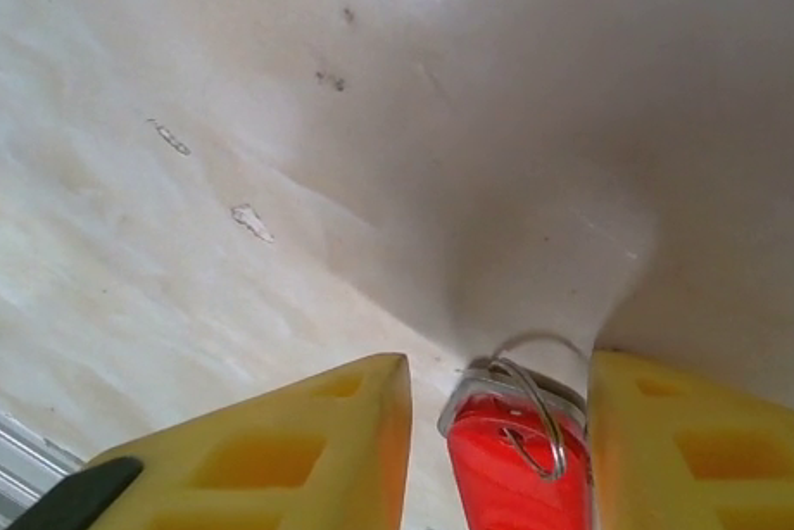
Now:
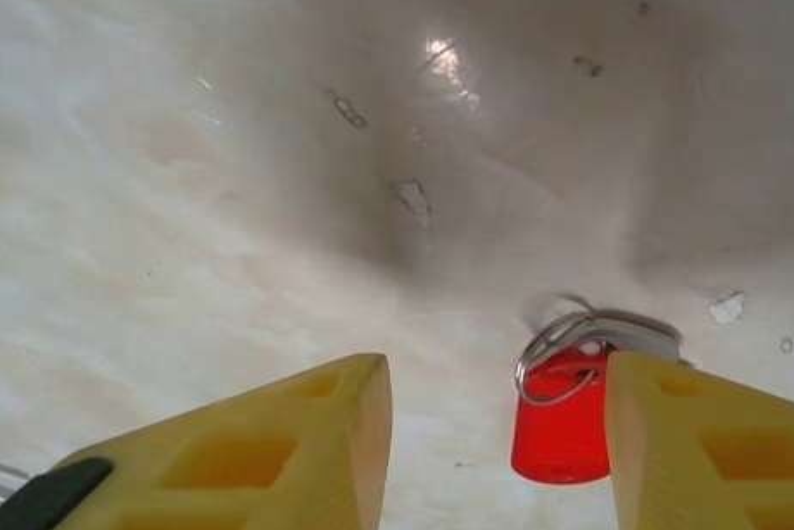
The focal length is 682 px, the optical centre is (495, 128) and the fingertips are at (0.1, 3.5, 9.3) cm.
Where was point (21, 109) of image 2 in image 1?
out of view
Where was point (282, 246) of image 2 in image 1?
[180, 268]
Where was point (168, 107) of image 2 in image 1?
[58, 141]
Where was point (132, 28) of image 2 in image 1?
[11, 74]
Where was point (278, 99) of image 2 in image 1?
[120, 130]
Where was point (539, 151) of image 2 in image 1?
[332, 172]
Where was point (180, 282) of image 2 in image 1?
[126, 301]
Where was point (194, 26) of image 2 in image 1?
[46, 69]
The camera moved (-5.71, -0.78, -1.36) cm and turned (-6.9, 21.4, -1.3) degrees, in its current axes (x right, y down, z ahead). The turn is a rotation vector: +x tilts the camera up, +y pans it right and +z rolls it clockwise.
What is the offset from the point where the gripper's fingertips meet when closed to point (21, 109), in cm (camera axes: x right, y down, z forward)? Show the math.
Same point in image 1: out of view, so can't triangulate
Depth ≈ 8.2 cm
Right of the camera = (x - centre x) × depth / focal length = (21 - 495) × 8.2 / 682 = -5.7 cm
Down from the camera = (y - centre y) × depth / focal length = (109 - 128) × 8.2 / 682 = -0.2 cm
Offset = (right, down, depth) - fingertips = (-5.7, -0.2, 8.2) - (0.1, 3.5, 9.3) = (-5.8, -3.7, -1.1) cm
Is that point where the fingertips would close? no
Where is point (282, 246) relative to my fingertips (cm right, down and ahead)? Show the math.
Same point in image 1: (180, 268)
Lens distortion: small
Corrected for the turn = (180, 268) rotated by (6.9, -21.4, 1.3) degrees = (-207, 200)
Disparity in x = -207 - 282 = -489 px
Pixels from centre = -207 - 495 = -702 px
Depth = (focal length × move right - pixels from centre × move ahead) / disparity = (682 × (-5.71) - (-702) × (-1.36)) / (-489) = (-3894.22 - 954.72) / (-489) = -4848.94 / (-489) = 9.9 cm
Right of the camera = (x - centre x) × depth / focal length = (282 - 495) × 9.9 / 682 = -3.1 cm
Down from the camera = (y - centre y) × depth / focal length = (246 - 128) × 9.9 / 682 = 1.7 cm
Offset = (right, down, depth) - fingertips = (-3.1, 1.7, 9.9) - (0.1, 3.5, 9.3) = (-3.2, -1.8, 0.6) cm
Is that point where the fingertips would close? maybe
